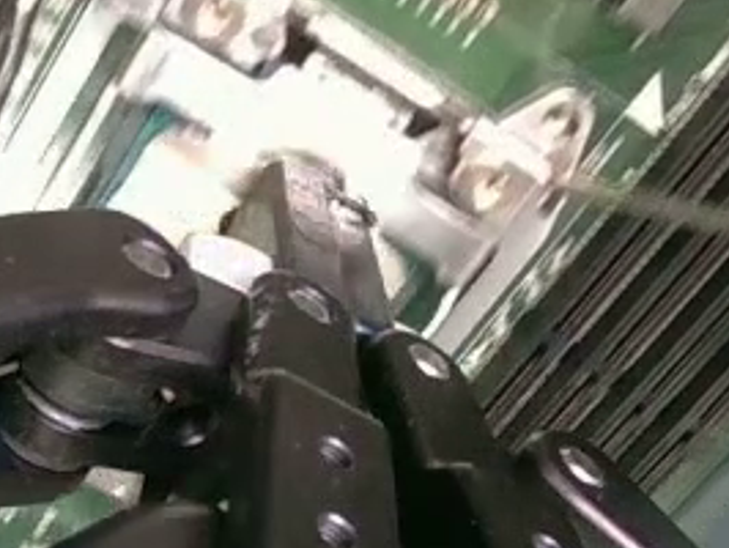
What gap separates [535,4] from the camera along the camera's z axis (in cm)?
15.6

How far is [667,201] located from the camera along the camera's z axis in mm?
171

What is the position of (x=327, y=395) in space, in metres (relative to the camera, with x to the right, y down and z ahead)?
(-0.004, 0.011, 0.101)

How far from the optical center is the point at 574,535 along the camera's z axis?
10.3cm

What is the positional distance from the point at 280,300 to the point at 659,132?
7.3 centimetres

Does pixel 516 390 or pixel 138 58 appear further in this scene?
pixel 516 390

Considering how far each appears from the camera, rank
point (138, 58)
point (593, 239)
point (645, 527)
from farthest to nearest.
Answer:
point (593, 239) → point (138, 58) → point (645, 527)

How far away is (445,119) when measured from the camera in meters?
0.160

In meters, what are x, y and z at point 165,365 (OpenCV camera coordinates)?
(-0.020, 0.009, 0.107)

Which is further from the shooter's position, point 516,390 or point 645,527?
point 516,390

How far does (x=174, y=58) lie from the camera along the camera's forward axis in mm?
148

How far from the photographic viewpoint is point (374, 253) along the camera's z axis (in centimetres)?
15.3

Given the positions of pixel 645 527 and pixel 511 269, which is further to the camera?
pixel 511 269

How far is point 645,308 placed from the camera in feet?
0.583

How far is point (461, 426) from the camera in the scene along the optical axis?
0.390ft

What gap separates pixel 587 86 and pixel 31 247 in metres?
0.092

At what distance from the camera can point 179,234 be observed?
0.156 metres

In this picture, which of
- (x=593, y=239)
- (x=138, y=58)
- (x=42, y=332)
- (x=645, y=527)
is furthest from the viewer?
(x=593, y=239)

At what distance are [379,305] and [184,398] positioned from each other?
0.037 meters

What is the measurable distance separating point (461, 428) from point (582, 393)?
0.228 feet

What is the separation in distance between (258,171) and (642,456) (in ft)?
0.275

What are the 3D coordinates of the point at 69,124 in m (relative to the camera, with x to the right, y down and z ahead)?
(-0.043, -0.022, 0.154)

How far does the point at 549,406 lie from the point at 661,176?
41 mm
